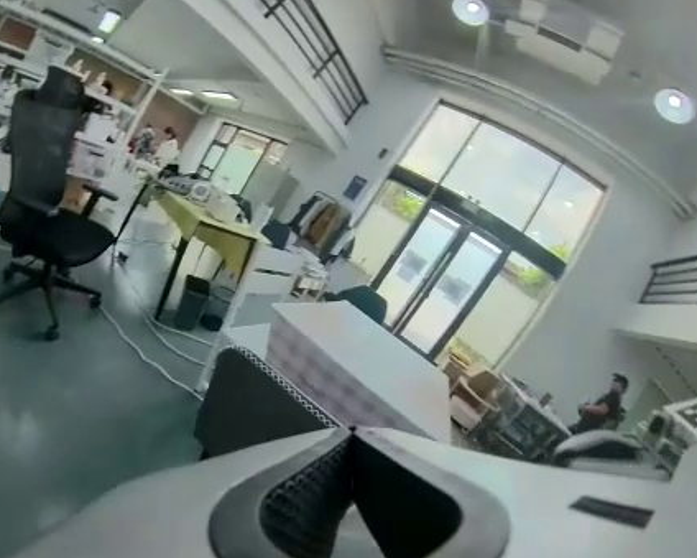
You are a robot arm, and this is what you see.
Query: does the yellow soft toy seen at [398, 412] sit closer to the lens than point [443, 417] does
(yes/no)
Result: Not in the image.
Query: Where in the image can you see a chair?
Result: [258, 402]
